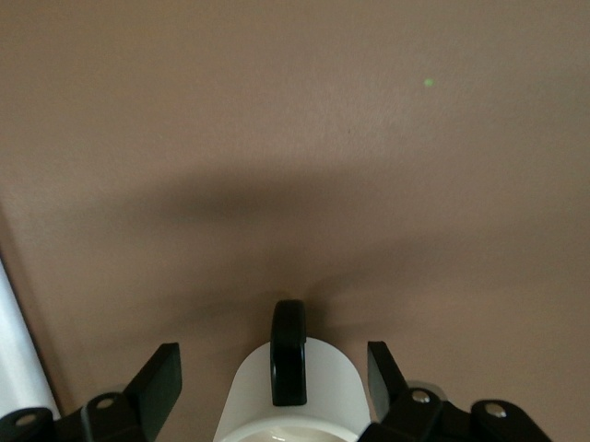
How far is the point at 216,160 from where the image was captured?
0.221 metres

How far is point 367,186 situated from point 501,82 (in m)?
0.099

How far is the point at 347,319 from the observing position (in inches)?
9.29

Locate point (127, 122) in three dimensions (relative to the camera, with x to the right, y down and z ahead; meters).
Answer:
(-0.105, -0.061, 0.219)

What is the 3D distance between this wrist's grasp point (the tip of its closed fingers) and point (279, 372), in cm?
1.3

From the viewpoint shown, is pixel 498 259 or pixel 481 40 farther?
pixel 498 259

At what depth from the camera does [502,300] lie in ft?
0.757

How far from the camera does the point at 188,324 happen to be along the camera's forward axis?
240 millimetres

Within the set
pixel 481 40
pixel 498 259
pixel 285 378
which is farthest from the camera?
pixel 498 259

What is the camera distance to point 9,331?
0.242 meters

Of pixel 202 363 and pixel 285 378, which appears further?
pixel 202 363

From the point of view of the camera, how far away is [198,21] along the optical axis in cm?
20.8

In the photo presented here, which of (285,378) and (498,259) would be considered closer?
(285,378)

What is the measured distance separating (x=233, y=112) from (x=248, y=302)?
4.78 inches

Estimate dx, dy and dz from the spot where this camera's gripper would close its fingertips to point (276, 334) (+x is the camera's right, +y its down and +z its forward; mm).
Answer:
(1, -5, 8)

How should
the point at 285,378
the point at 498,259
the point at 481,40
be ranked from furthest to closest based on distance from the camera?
the point at 498,259 > the point at 481,40 > the point at 285,378

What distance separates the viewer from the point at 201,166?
22.2cm

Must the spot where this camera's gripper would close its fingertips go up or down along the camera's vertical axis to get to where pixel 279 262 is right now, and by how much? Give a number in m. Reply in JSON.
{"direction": "up", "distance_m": 0.034}

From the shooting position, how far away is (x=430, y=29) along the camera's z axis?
0.205 m

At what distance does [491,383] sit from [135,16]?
0.326 metres

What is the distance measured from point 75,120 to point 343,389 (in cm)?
22.7

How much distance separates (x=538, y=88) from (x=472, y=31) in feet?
0.171

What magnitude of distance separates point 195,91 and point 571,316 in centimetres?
27.9

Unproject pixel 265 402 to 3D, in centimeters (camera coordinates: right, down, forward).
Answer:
(-1.6, 9.0, 17.7)

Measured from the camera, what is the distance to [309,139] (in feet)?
0.713

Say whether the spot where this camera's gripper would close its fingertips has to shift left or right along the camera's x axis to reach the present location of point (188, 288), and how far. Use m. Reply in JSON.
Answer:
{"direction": "left", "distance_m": 0.061}

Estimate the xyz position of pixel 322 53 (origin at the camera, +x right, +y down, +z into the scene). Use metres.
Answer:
(0.015, -0.099, 0.209)
